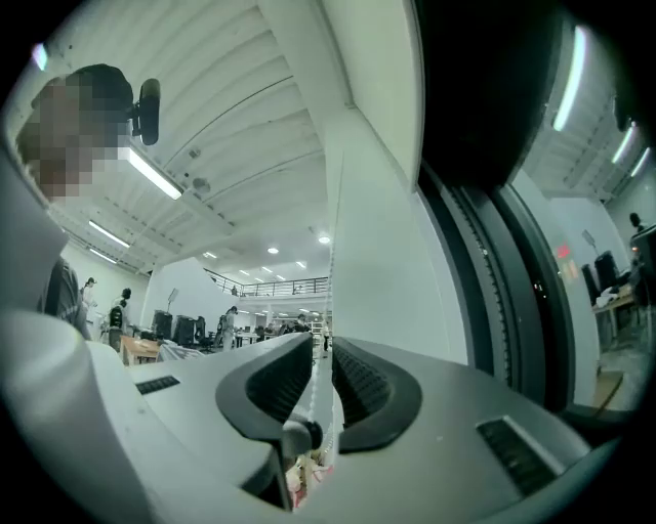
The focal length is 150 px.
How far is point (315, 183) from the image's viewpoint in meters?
1.556

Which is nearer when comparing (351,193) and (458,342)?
(458,342)

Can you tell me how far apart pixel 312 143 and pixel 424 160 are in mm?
1215

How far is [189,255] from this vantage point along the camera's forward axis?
2552 millimetres

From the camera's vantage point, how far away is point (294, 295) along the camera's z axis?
4.034 meters

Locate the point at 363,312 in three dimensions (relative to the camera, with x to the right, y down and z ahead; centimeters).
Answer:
(7.3, 9.8, 27.9)

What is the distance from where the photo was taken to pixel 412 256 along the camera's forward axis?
283mm

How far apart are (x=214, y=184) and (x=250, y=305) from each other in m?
3.597

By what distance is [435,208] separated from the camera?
0.278m

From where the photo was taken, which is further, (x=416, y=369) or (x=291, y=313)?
(x=291, y=313)

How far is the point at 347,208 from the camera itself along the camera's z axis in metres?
0.384

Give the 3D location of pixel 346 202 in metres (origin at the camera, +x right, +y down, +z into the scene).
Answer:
(0.059, -0.156, 0.392)

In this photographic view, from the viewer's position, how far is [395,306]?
0.864 ft

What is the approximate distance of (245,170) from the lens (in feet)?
4.390

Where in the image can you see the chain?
(321, 394)

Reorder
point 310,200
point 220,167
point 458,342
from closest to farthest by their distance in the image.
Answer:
point 458,342 < point 220,167 < point 310,200

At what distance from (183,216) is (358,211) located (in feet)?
9.117

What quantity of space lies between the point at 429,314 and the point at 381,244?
0.550 feet
